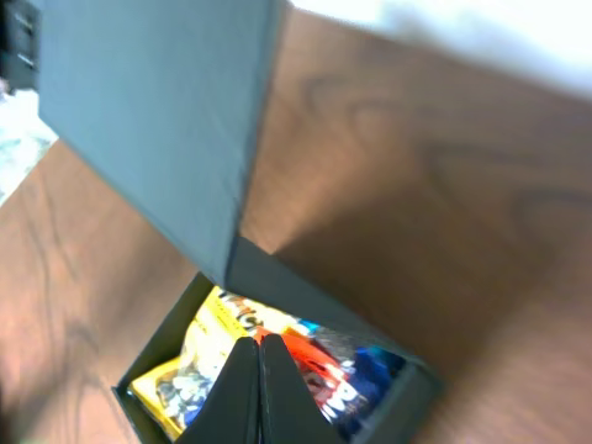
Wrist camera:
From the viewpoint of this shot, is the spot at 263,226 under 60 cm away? Yes
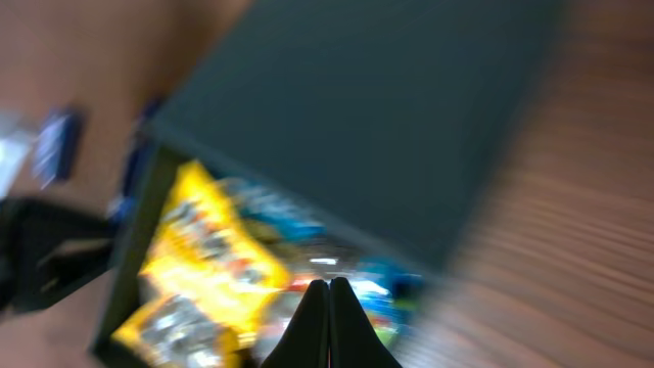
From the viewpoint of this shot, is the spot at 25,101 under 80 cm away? Yes
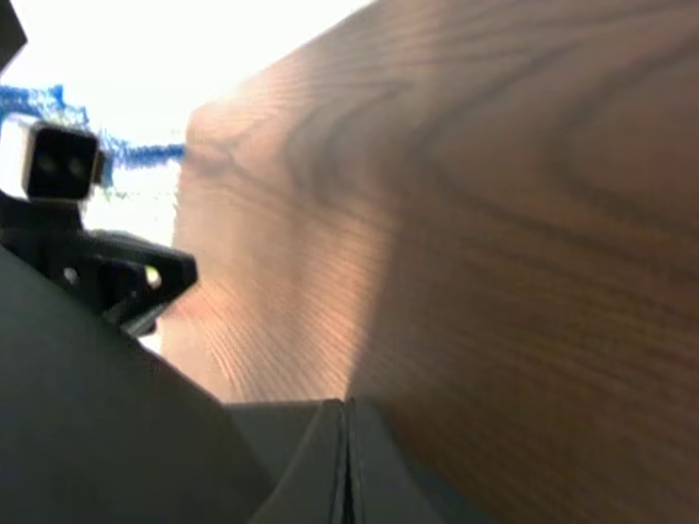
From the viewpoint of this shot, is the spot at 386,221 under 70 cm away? Yes
